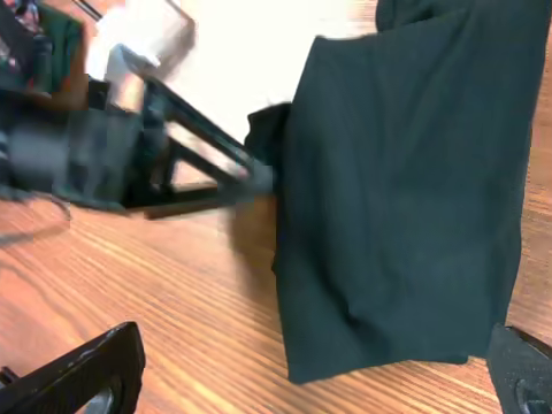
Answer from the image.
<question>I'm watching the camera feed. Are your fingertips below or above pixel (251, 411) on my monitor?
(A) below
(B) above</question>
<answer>B</answer>
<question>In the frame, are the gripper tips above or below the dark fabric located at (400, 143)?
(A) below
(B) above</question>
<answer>A</answer>
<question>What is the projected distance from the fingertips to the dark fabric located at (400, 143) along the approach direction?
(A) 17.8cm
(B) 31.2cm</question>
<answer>A</answer>
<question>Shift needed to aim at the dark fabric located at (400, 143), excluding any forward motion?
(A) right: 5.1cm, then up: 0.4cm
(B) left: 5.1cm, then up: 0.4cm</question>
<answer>A</answer>
